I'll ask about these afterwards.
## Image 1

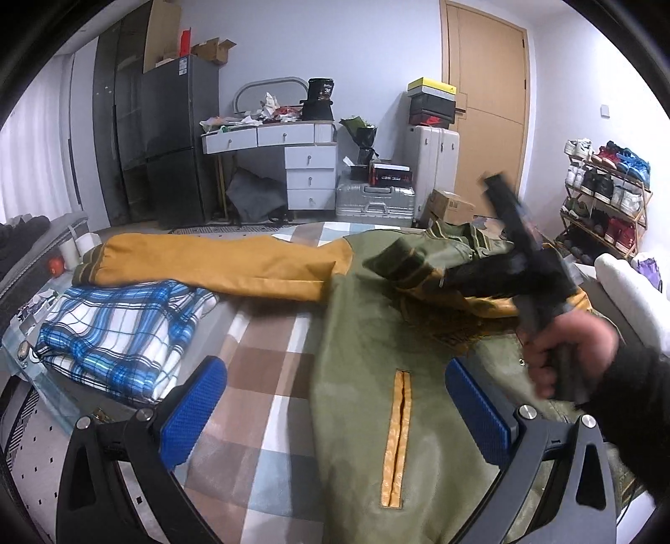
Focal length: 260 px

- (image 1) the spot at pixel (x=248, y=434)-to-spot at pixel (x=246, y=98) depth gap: 132.7 centimetres
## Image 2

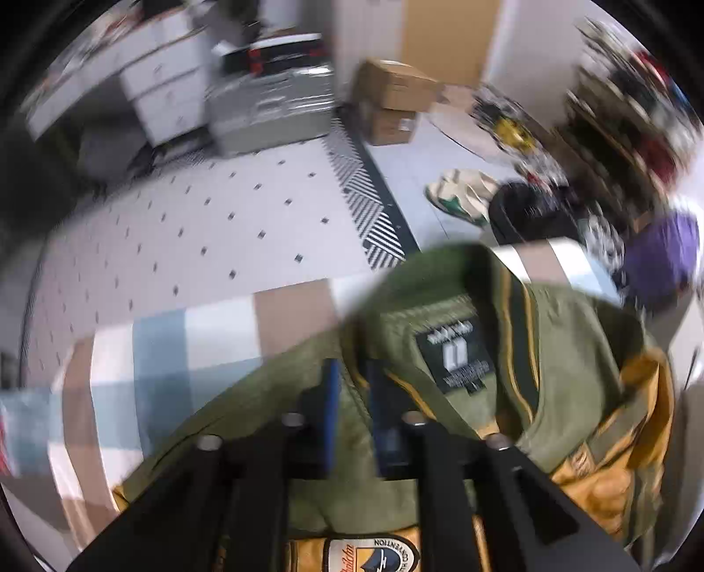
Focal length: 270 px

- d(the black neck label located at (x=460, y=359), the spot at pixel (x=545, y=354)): 6.7 centimetres
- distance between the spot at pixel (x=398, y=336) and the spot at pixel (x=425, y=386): 3.5 centimetres
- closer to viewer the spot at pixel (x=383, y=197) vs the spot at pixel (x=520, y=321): the spot at pixel (x=520, y=321)
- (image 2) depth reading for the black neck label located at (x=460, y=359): 15.6 centimetres
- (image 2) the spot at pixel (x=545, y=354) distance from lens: 14.9 centimetres
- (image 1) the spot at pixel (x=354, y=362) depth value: 22.7 centimetres
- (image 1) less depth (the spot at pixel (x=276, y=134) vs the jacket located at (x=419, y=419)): the jacket located at (x=419, y=419)
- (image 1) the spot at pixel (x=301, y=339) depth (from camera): 27.7 centimetres
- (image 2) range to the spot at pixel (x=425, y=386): 14.2 centimetres
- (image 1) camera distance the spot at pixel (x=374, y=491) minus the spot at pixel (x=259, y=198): -152.9 centimetres
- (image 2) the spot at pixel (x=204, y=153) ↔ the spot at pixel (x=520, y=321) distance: 125.4 centimetres
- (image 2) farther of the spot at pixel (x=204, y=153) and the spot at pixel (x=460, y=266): the spot at pixel (x=204, y=153)
